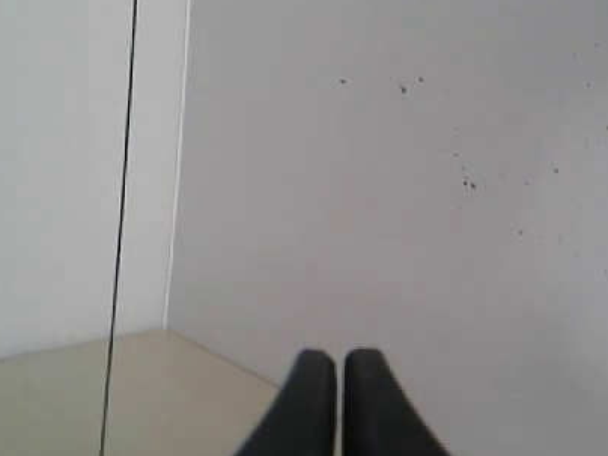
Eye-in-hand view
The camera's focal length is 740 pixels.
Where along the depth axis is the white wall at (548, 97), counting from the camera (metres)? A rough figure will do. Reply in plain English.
Measured from the camera, the white wall at (548, 97) is 0.68 m away.
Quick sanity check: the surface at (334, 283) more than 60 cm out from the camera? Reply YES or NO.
YES.
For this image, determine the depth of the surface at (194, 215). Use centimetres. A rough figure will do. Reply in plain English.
The surface at (194, 215) lies at roughly 109 cm from the camera.
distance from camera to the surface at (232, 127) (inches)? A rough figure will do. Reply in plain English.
The distance from the camera to the surface at (232, 127) is 40 in.
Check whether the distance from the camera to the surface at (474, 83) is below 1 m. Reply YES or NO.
YES.
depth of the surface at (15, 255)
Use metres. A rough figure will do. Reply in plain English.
The surface at (15, 255) has a depth from the camera of 0.97 m.
